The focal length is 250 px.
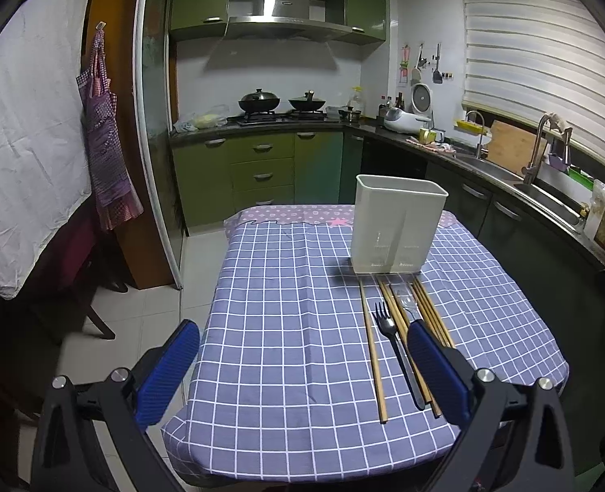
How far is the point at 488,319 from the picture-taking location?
0.325 meters

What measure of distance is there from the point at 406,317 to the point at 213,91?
2.192 m

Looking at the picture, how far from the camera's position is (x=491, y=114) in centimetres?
111.6

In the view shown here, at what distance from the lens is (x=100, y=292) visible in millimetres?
1278

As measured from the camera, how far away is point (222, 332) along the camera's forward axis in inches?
12.49

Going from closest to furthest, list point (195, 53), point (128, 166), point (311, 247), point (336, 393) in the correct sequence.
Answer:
point (336, 393) < point (311, 247) < point (128, 166) < point (195, 53)

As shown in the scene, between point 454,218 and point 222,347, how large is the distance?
0.672 metres

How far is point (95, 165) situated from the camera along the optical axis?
0.811 metres

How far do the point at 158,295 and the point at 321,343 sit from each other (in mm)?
1369

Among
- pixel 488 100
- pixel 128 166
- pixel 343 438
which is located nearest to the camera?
pixel 343 438

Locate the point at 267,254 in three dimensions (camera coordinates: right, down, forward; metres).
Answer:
(-0.066, 0.016, 0.470)

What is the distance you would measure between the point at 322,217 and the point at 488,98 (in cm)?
155.4

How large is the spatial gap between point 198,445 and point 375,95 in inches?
98.75

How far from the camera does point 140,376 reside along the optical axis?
0.064 metres

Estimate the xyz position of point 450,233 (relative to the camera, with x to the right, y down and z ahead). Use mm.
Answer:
(377, -35, 559)

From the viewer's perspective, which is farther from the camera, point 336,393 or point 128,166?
point 128,166

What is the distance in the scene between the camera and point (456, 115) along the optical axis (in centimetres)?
132.9

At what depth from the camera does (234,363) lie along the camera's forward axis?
10.96 inches

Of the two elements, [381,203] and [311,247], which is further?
[311,247]

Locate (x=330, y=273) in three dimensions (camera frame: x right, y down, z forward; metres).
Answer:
(0.048, 0.047, 0.426)

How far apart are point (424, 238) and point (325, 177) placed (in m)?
1.677

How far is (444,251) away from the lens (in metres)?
0.489

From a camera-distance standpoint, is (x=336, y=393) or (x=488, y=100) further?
(x=488, y=100)
